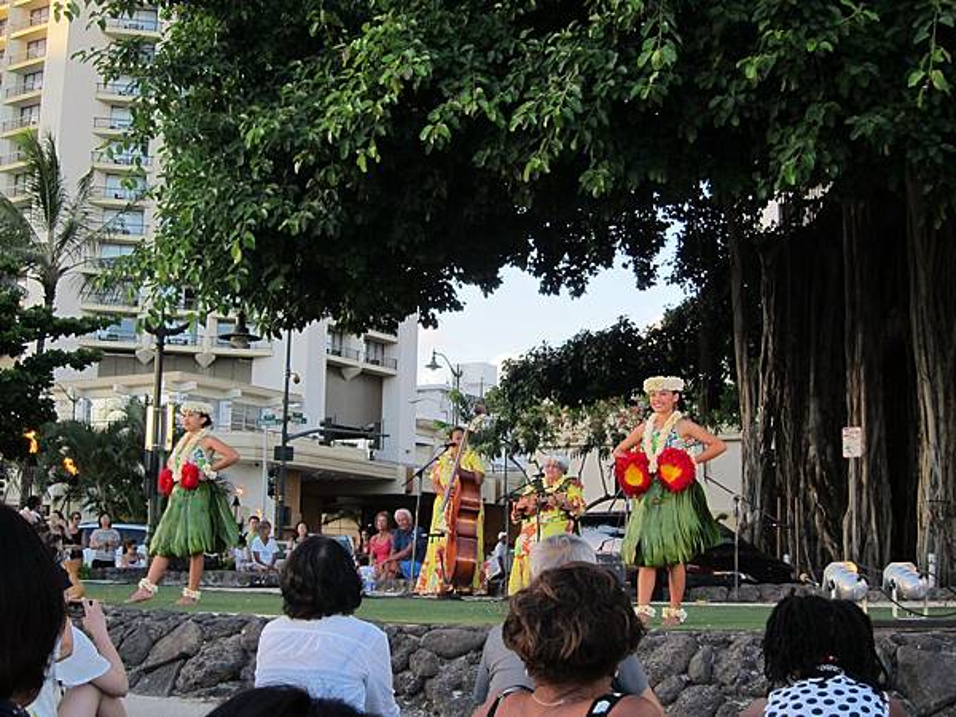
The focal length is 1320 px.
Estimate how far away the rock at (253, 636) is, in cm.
917.2
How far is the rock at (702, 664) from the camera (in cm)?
766.0
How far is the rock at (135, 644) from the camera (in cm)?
976.6
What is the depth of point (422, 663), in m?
8.46
